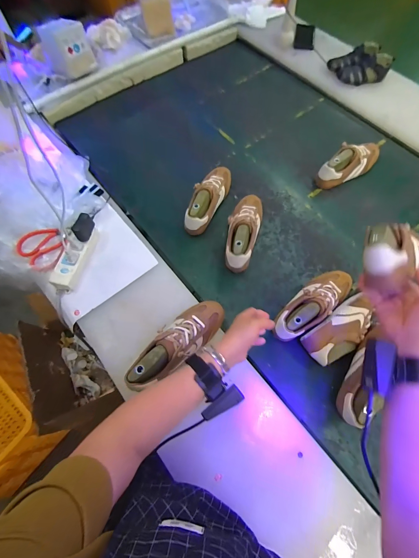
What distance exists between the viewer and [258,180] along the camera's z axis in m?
0.827

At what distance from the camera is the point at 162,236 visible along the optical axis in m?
0.738

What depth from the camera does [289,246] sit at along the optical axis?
0.728 meters

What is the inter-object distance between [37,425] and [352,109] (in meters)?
1.561

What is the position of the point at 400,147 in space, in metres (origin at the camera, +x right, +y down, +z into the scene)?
(0.618, -0.424, 0.855)

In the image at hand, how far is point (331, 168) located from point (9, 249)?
863mm

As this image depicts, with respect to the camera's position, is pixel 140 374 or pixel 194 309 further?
pixel 194 309

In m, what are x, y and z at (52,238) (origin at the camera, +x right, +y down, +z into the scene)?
(-0.393, -0.103, 0.661)

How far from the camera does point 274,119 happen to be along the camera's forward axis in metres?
0.933

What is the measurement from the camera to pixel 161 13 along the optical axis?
954 mm

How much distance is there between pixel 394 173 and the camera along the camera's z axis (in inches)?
32.18

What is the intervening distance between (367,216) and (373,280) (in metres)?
0.445

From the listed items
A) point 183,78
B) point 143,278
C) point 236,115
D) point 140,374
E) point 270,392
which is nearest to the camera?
point 140,374

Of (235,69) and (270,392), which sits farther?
(235,69)

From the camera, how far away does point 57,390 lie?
1020 mm

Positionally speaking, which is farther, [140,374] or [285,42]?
[285,42]

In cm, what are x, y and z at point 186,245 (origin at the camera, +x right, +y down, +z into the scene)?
(-6.5, -9.4, 73.4)

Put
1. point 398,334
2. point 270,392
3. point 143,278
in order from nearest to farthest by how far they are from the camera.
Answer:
point 398,334 → point 270,392 → point 143,278

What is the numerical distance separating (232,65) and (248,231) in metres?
0.829

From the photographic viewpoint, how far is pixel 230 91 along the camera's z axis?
3.197ft

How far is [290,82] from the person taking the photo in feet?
3.336

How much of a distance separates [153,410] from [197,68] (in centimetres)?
120.7

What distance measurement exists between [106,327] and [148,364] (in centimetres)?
15.7
